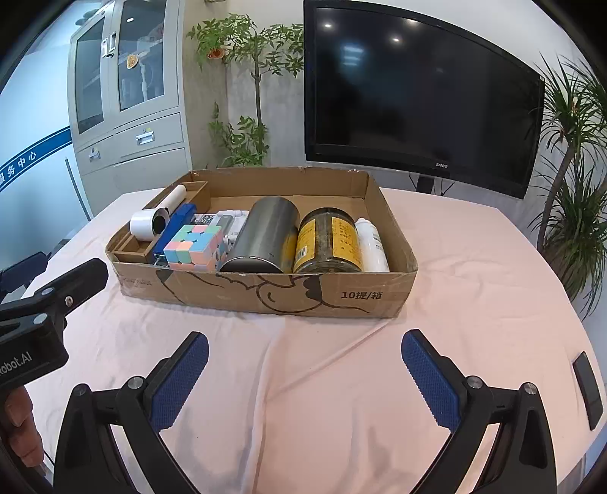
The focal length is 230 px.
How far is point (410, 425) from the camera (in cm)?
19.9
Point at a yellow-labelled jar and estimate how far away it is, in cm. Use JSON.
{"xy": [329, 243], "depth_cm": 31.1}
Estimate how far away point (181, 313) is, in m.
0.314
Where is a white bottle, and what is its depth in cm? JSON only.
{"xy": [371, 246], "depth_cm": 34.6}
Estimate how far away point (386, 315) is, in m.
0.312
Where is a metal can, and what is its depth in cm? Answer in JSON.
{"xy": [265, 235], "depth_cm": 32.8}
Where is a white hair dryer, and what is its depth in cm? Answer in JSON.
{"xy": [150, 224], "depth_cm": 32.5}
